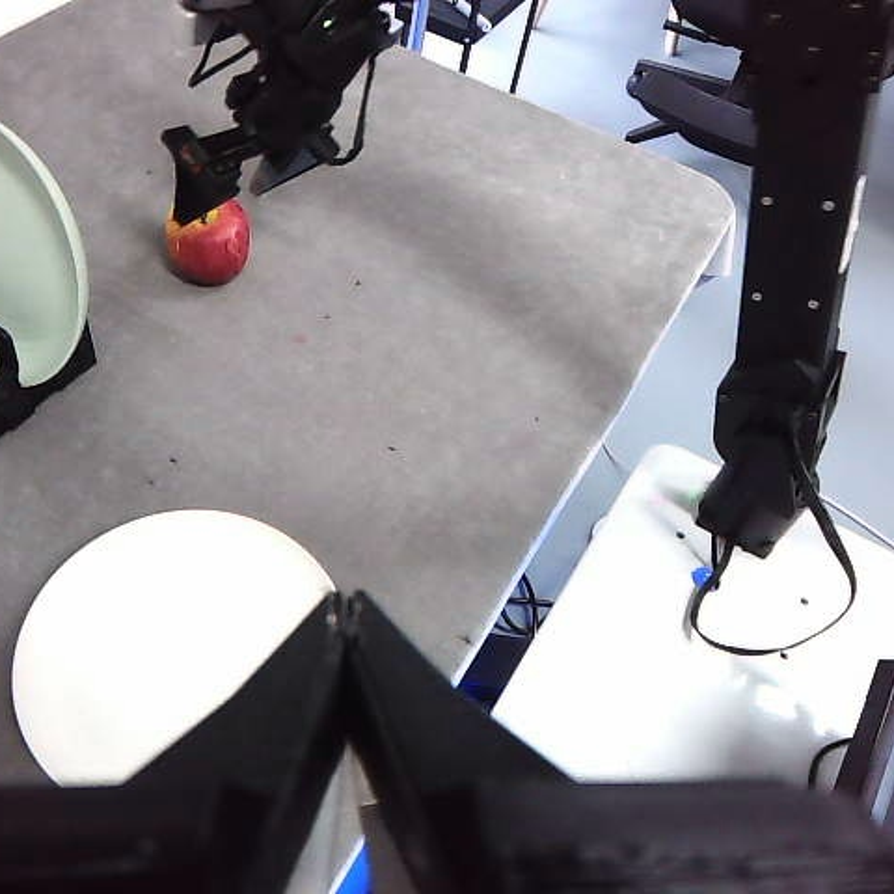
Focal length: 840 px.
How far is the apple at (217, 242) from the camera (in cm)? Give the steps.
Real size ≈ 6.7 cm
Edge pixels: (168, 251), (247, 238)
Size in pixels = √((247 − 168)² + (251 − 238)²) = 80 px
Depth = focal length × real size ÷ size in pixels = 840 × 6.7 ÷ 80 = 70.3 cm
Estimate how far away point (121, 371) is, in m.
0.672
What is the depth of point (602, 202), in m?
0.846
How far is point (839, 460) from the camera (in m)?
1.779
